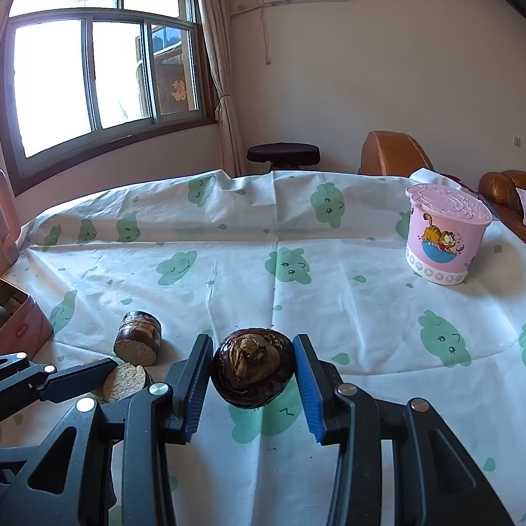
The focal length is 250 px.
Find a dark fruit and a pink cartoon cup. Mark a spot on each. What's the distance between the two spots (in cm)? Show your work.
Dark fruit: at (252, 364), depth ≈ 10.1 cm
Pink cartoon cup: at (448, 223), depth ≈ 17.4 cm
Difference across the image ≈ 20.0 cm
Depth difference = 17.4 − 10.1 = 7.3 cm
Total distance = √(difference across the image² + depth difference²) = √(20.0² + 7.3²) = 21.3 cm
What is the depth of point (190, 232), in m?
0.319
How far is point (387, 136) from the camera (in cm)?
101.6
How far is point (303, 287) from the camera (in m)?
0.227
